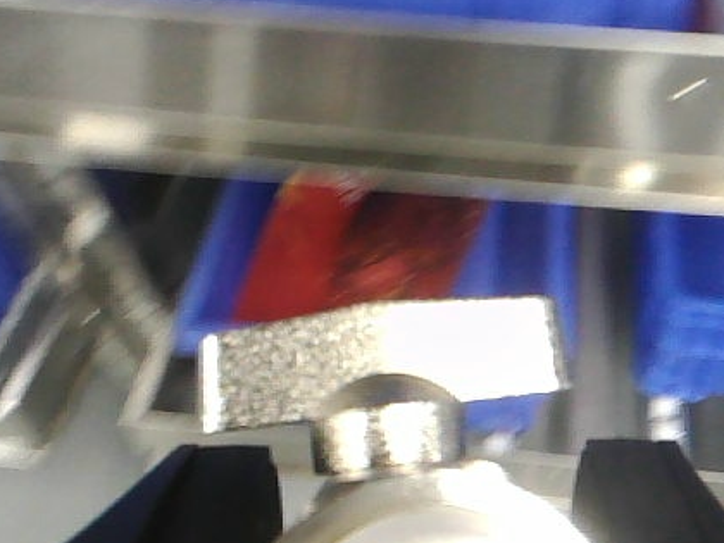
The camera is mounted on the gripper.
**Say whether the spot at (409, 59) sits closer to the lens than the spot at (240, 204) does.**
Yes.

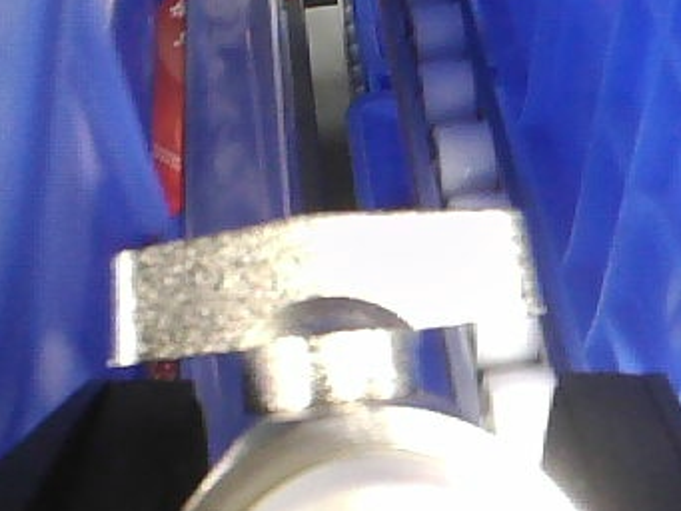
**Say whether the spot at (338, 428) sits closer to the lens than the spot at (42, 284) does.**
Yes.

